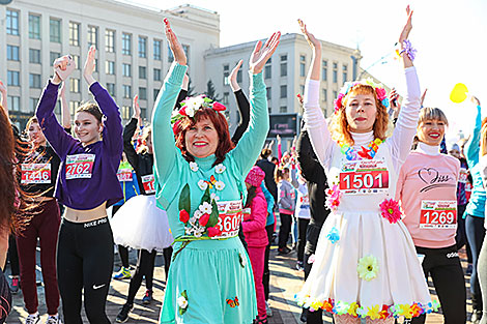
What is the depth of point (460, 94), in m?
5.703
